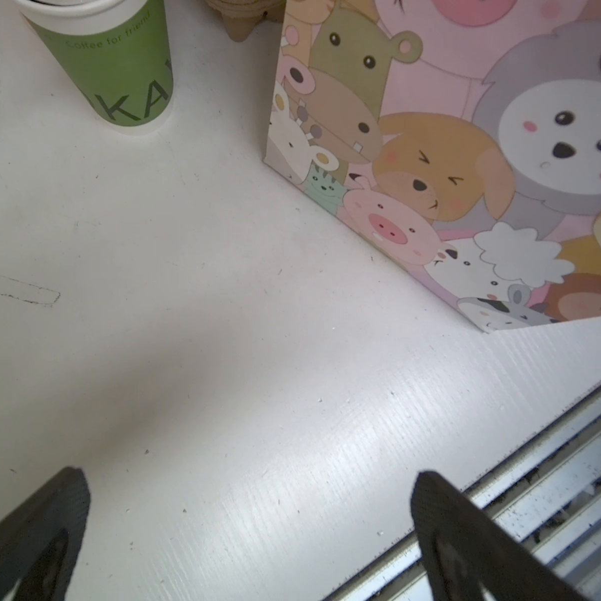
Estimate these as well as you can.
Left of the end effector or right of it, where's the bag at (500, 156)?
Right

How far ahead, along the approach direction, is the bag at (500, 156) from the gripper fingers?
84 millimeters

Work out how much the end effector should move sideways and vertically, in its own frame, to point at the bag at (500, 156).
104 millimeters to the right / 76 millimeters up

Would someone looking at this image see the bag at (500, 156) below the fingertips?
No

